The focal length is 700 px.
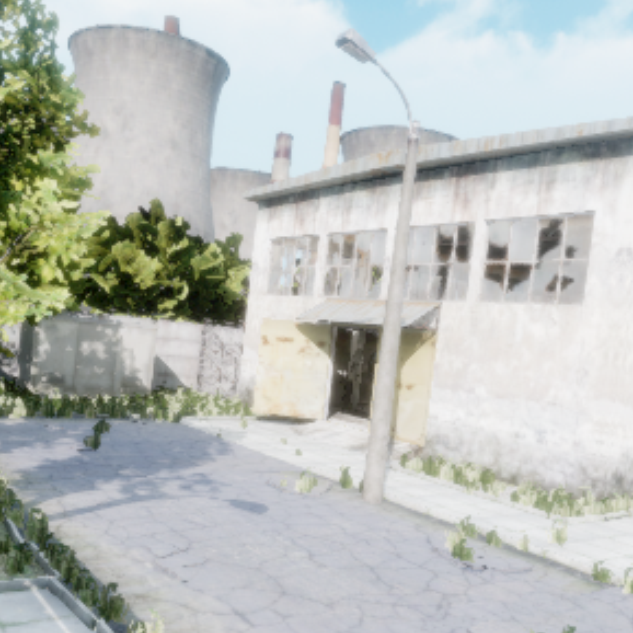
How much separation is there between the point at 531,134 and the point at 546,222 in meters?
12.9

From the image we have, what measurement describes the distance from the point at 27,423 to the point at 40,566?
13.1m

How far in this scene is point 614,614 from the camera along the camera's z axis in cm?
1082

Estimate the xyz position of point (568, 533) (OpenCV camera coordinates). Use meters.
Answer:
(5.59, 4.91, 15.73)

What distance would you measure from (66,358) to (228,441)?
32.9 ft

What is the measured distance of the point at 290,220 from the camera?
3148 cm

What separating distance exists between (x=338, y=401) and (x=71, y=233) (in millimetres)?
29302

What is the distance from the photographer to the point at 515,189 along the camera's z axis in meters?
22.2

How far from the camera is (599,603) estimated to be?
11.2m

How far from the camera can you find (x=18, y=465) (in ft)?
52.2

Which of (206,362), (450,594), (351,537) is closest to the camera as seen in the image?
(450,594)

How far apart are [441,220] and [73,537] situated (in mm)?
17016

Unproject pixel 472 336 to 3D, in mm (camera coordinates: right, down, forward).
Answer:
(4915, 721, 22832)

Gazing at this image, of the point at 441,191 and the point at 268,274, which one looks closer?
the point at 441,191

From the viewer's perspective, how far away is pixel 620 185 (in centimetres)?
1955

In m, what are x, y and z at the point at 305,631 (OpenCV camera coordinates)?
(-0.16, 4.06, 8.72)

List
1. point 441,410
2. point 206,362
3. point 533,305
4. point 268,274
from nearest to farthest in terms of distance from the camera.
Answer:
1. point 533,305
2. point 441,410
3. point 268,274
4. point 206,362

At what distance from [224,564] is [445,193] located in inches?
660

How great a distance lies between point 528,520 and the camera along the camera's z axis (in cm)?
1656

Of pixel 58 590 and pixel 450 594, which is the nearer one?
pixel 58 590

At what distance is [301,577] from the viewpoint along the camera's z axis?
422 inches

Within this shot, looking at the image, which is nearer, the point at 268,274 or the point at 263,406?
the point at 263,406

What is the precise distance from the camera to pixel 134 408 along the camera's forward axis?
1019 inches
